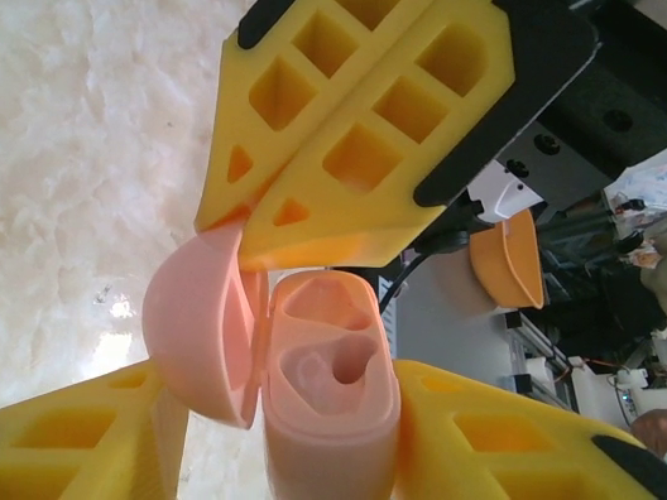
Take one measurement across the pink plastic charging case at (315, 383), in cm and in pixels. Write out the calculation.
Physical size ≈ 4.6 cm
Edges: (180, 248), (395, 463)
Apparent size = √((395 − 180)² + (463 − 248)²) = 304 px
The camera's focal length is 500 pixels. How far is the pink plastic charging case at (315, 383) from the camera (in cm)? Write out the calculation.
Distance = focal length × physical size ÷ apparent size = 500 × 4.6 ÷ 304 = 7.6 cm
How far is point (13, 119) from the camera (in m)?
0.297
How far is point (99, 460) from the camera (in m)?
0.059
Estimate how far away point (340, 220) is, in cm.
8.6
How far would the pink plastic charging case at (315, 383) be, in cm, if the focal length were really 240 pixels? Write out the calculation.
Distance = focal length × physical size ÷ apparent size = 240 × 4.6 ÷ 304 = 3.6 cm
